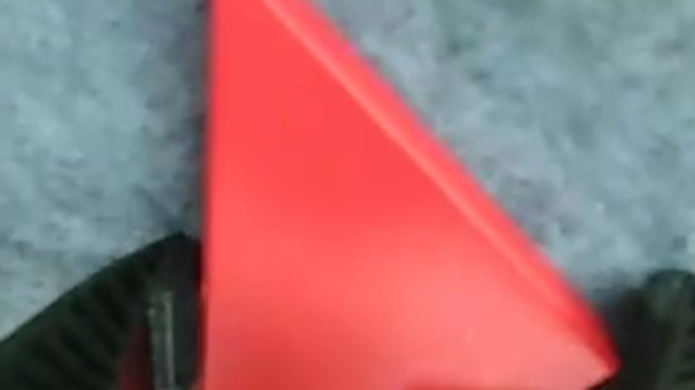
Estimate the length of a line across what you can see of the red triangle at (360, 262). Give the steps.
True size ≈ 3.7 cm
Edges: (205, 257), (552, 269)
Size in pixels = √((552 − 205)² + (269 − 257)²) = 347 px
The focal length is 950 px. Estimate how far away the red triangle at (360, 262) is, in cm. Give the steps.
Depth = focal length × true size / size in pixels = 950 × 3.7 / 347 = 10.1 cm
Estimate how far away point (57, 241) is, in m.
0.104
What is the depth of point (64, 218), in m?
0.102
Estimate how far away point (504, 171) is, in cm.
9.7
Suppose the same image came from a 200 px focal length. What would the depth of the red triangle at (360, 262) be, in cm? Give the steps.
Depth = focal length × true size / size in pixels = 200 × 3.7 / 347 = 2.1 cm
